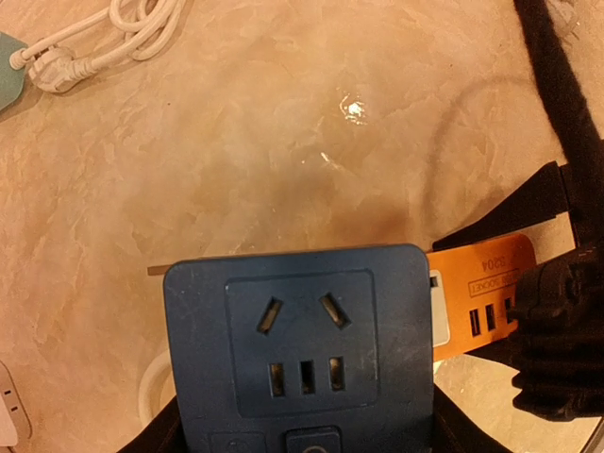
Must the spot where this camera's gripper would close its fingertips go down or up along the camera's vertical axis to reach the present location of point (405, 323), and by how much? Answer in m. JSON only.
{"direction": "up", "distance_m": 0.030}

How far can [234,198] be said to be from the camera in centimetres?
17.6

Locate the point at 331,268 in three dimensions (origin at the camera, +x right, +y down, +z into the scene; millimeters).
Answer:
(6, 8, 67)

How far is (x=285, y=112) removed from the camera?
0.182 m

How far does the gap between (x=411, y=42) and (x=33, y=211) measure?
277mm

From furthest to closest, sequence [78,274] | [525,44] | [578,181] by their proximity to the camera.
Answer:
[525,44] → [78,274] → [578,181]

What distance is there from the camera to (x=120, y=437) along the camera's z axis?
6.21 inches

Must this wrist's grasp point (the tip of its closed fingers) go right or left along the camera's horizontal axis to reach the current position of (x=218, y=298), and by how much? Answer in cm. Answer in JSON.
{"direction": "left", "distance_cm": 1.8}

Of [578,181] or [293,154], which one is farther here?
[293,154]

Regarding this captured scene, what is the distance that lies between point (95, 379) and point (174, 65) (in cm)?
20.2

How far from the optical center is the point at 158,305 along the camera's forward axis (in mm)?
168

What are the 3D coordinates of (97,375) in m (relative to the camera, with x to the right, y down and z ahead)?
(-0.125, 0.090, 0.162)

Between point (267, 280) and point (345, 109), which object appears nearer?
point (267, 280)

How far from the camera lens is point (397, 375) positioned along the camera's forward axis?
0.066 metres

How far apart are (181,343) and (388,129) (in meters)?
0.162

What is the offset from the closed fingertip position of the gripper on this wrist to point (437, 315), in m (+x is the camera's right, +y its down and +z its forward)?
(0.057, -0.012, 0.040)

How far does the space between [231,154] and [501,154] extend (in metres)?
0.165

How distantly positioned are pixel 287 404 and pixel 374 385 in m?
0.019

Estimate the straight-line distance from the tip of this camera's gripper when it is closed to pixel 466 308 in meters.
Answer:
0.084

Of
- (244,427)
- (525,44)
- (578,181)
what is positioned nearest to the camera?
(244,427)

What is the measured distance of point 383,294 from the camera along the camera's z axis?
68 millimetres

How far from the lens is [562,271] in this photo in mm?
48

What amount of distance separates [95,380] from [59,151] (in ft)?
0.490

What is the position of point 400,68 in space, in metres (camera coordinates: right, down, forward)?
(0.061, -0.099, 0.187)

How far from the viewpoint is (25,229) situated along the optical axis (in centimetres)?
17.1

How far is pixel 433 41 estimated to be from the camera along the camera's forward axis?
0.190 meters

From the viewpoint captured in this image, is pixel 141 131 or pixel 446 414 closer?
pixel 446 414
